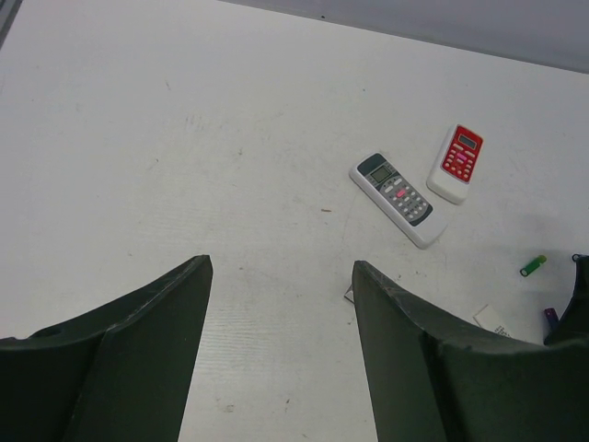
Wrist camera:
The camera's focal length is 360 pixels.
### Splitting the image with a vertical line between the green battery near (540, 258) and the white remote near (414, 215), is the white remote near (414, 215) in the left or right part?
Left

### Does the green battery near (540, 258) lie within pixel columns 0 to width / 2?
No

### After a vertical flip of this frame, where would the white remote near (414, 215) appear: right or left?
Right

